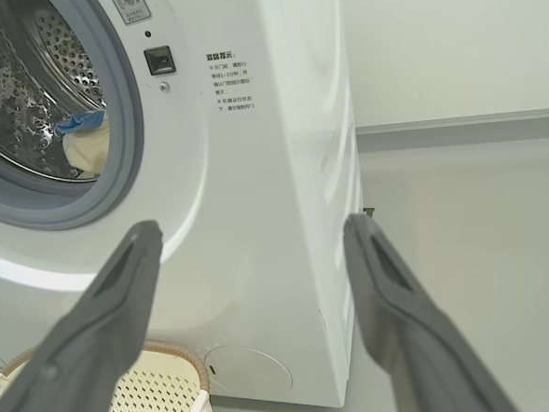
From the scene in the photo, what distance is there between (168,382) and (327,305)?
23.6 centimetres

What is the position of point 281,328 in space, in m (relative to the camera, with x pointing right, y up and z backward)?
(0.006, -0.127, -0.495)

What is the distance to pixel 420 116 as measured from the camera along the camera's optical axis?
99.7 cm

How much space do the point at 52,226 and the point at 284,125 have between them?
12.30 inches

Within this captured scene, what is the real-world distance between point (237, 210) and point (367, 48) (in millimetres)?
653

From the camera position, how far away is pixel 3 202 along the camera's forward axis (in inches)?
19.97

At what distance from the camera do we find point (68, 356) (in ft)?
0.236

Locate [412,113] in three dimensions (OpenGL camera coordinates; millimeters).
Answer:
(297, 202, -997)

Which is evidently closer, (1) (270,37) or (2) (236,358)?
(1) (270,37)

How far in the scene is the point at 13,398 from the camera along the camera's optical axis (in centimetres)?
6.5

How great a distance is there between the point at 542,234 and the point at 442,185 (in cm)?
21.3

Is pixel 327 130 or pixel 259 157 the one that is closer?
pixel 259 157

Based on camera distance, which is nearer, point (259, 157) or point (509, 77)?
point (259, 157)

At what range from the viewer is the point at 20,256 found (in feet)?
1.807

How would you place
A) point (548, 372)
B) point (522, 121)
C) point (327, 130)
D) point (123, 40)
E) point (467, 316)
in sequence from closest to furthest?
1. point (123, 40)
2. point (327, 130)
3. point (548, 372)
4. point (467, 316)
5. point (522, 121)

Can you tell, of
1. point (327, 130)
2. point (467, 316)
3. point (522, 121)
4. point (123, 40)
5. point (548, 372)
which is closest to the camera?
point (123, 40)

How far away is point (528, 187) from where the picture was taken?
0.878 meters

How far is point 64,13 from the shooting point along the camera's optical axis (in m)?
0.334

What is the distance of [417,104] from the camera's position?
3.231ft

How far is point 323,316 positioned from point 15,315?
416mm

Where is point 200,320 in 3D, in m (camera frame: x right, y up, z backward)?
(-0.082, -0.126, -0.519)

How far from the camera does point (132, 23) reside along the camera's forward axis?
33.8 centimetres

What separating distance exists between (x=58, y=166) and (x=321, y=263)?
0.354 metres
